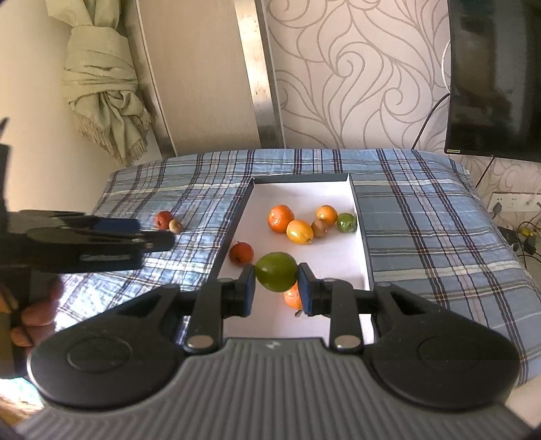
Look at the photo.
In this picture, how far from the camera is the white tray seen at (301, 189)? ~17.0 inches
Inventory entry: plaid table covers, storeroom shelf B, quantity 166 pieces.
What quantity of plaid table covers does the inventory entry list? 166 pieces
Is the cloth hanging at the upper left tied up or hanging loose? It is tied up in a knot.
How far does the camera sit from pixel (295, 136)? ~27.5 inches
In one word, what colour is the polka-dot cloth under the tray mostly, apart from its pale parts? Blue, though the cloth is plaid rather than polka-dot.
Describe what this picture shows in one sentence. A black robotic gripper reaches over a shallow tray holding several round, fruit-like items on a surface covered with plaid cloth, with another gripper at the left and a patterned wall behind.
